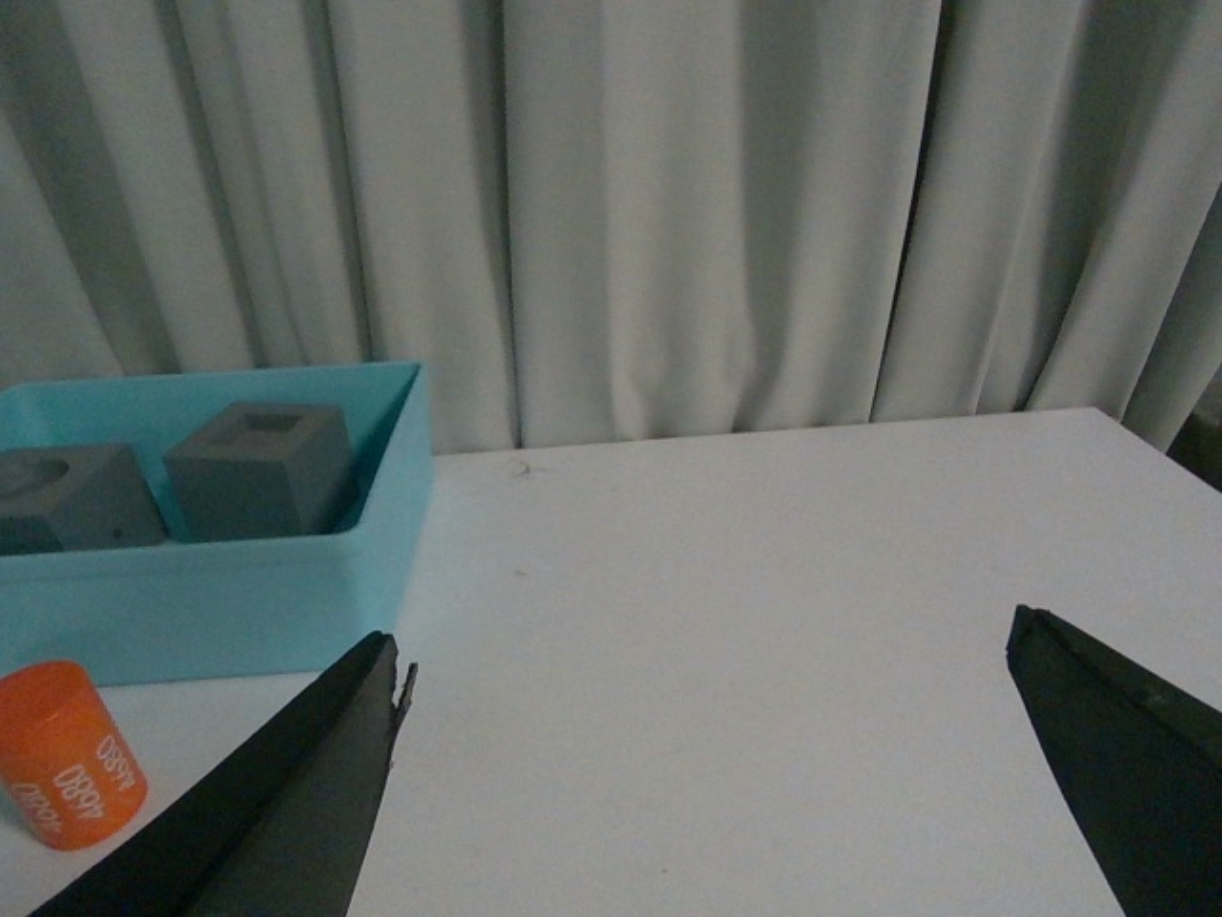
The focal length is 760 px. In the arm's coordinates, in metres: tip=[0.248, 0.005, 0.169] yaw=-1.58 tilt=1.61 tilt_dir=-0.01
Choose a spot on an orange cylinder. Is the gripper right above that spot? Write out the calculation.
Orange cylinder: pixel (69, 772)
Where the gripper would land: below the image
Error right in the image ≈ -0.262 m
Error up in the image ≈ 0.161 m
Image right, in the arm's axes = (cos(yaw), sin(yaw)) = (cos(-1.58), sin(-1.58)) = (-0.009, -1.000)
Image up, in the arm's axes = (-sin(yaw), cos(yaw)) = (1.000, -0.009)
Move = error right × image right + error up × image up = -0.262 × (-0.009, -1.000) + 0.161 × (1.000, -0.009) = (0.163, 0.261) m
Target = tip + move = (0.248, 0.005) + (0.163, 0.261) = (0.411, 0.266) m
Distance to move = √(0.163² + 0.261²) = 0.308 m
Lined up (within 0.02 m)? 0.308 ≥ 0.02, so no
